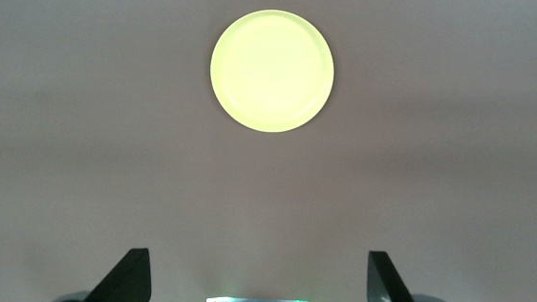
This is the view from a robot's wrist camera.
Seen from the hand camera, aiming at the yellow plate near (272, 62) calls for a shift up.
Projected onto the approach axis, the distance from the fingertips to the yellow plate comes to 16.3 in.
